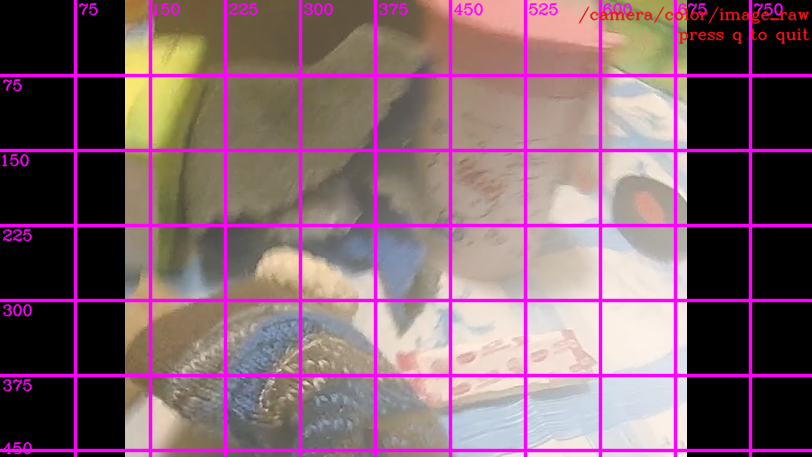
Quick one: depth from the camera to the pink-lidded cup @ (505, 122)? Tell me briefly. Estimated at 0.250 metres.
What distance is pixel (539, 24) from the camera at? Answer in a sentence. The depth is 0.250 metres.
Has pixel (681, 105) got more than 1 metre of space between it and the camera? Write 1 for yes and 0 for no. 0
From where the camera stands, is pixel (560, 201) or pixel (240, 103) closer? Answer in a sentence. Pixel (240, 103) is nearer.
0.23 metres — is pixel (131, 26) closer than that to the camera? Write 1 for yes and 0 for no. 0
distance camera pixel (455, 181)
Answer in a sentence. Pixel (455, 181) sits about 0.273 metres away.
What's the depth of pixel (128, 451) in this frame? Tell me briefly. Approximately 0.191 metres.
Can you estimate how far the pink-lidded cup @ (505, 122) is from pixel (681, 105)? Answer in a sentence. I get 0.472 metres.
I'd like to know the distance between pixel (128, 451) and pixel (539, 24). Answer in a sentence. It's about 0.256 metres.
